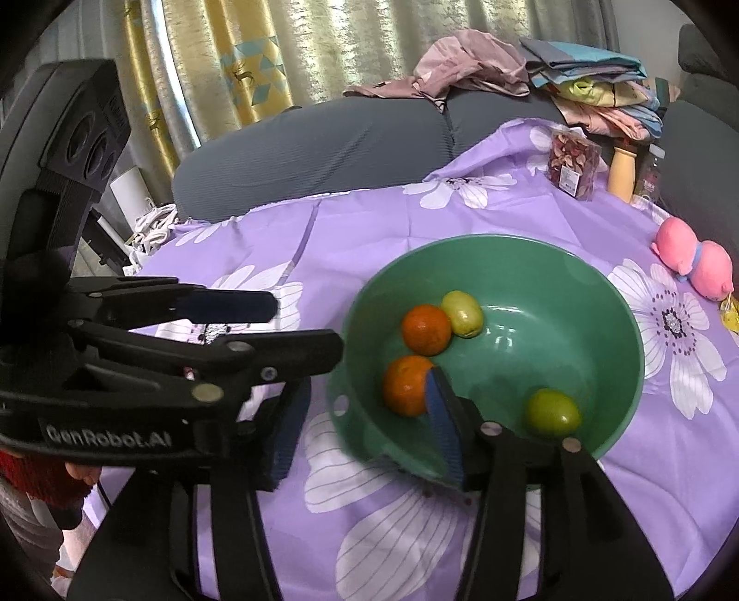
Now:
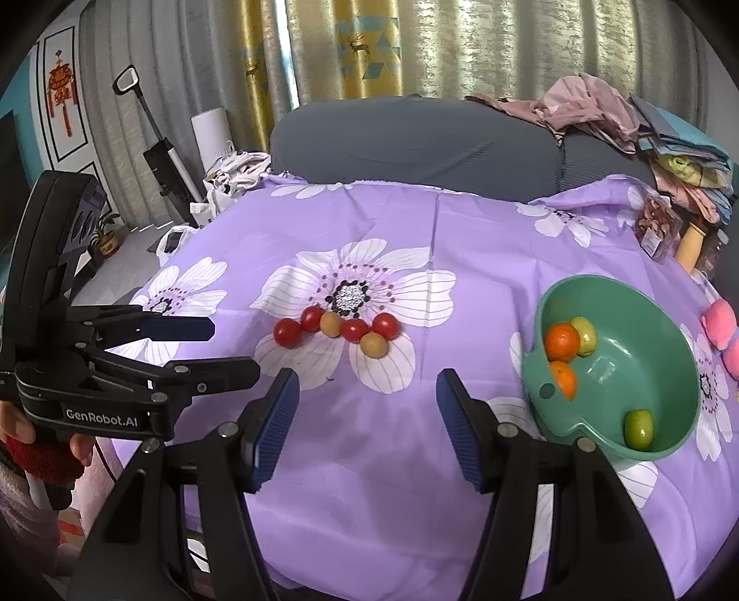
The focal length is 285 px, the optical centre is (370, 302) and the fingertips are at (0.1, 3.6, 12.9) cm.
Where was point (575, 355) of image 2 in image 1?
[450, 339]
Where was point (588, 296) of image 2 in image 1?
[454, 263]
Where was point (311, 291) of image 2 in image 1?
[187, 333]
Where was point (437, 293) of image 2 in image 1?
[285, 308]
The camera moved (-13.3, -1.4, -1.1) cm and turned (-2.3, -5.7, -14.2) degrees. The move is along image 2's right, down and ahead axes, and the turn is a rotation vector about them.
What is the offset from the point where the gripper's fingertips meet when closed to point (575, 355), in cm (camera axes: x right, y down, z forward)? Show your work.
In image 1: (450, 339)
Lens distortion: too large to triangulate
Depth by eye ≈ 22.9 cm
Right of the camera ≈ 20.6 cm
Down from the camera ≈ 5.3 cm
Offset = (right, down, depth) - fingertips = (20.6, 5.3, 22.9) - (0.1, 3.6, 12.9) = (20.5, 1.7, 10.0) cm
Is that point where the fingertips would close? no
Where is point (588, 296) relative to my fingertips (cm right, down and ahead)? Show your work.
In image 1: (454, 263)
Lens distortion: too large to triangulate
Depth by eye ≈ 24.3 cm
Right of the camera ≈ 23.7 cm
Down from the camera ≈ -0.7 cm
Offset = (right, down, depth) - fingertips = (23.7, -0.7, 24.3) - (0.1, 3.6, 12.9) = (23.6, -4.3, 11.4) cm
Is that point where the fingertips would close? no
